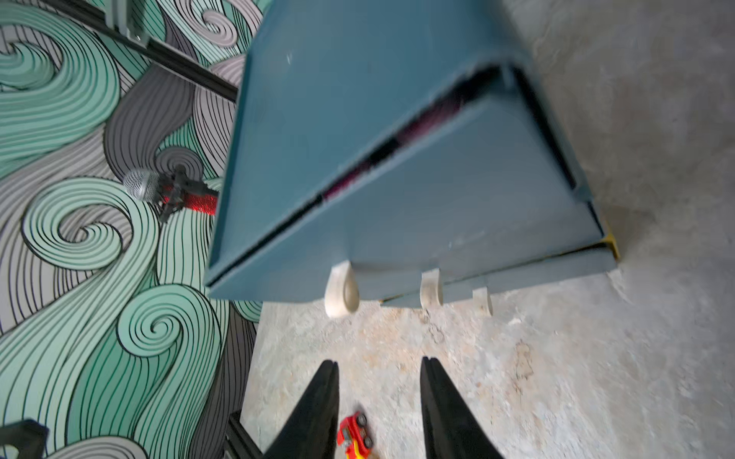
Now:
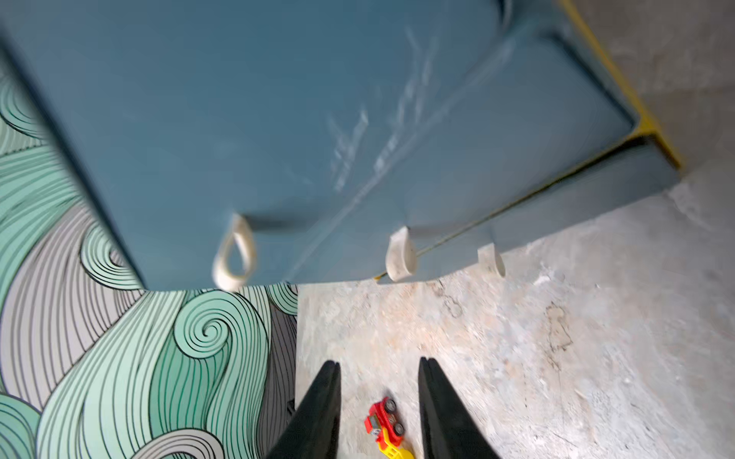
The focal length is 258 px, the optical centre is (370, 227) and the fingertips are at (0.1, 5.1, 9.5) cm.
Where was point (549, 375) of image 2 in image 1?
[513, 397]
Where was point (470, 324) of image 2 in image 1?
[450, 350]
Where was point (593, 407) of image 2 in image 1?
[544, 424]
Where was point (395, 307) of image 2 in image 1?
[378, 327]
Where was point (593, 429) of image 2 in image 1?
[542, 442]
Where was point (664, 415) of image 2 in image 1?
[592, 431]
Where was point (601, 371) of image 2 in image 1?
[553, 397]
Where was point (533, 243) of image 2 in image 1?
[511, 292]
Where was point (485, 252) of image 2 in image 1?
[479, 294]
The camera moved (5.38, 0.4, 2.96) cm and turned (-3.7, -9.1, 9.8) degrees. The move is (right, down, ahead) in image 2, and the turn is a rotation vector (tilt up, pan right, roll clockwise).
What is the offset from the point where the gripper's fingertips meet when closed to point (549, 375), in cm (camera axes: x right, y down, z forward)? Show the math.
Match in image 1: (513, 397)
Lens distortion: small
Corrected for the turn = (513, 397) rotated by (3.7, 9.1, -9.8) degrees = (594, 360)
Disparity in x = 594 − 549 = 45 px
Pixels from centre = 594 − 370 = 224 px
Depth = (focal length × move right − pixels from centre × move ahead) ÷ disparity = (258 × 5.38 − 224 × 2.96) ÷ 45 = (1388.04 − 663.04) ÷ 45 = 725 ÷ 45 = 16.1 cm
Right of the camera ≈ 11.2 cm
Down from the camera ≈ 8.6 cm
Offset = (right, down, depth) − fingertips = (11.2, 8.6, 16.1) − (0.1, 5.1, 9.5) = (11.1, 3.5, 6.6) cm
Between the fingers? no
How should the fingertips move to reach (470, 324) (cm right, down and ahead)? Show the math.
Match in image 1: (450, 350)
Lens distortion: small
Corrected for the turn = (450, 350) rotated by (3.7, 9.1, -9.8) degrees = (514, 319)
Disparity in x = 514 − 470 = 44 px
Pixels from centre = 514 − 370 = 144 px
Depth = (focal length × move right − pixels from centre × move ahead) ÷ disparity = (258 × 5.38 − 144 × 2.96) ÷ 44 = (1388.04 − 426.24) ÷ 44 = 961.8 ÷ 44 = 21.9 cm
Right of the camera ≈ 8.5 cm
Down from the camera ≈ 7.7 cm
Offset = (right, down, depth) − fingertips = (8.5, 7.7, 21.9) − (0.1, 5.1, 9.5) = (8.4, 2.6, 12.4) cm
Between the fingers? no
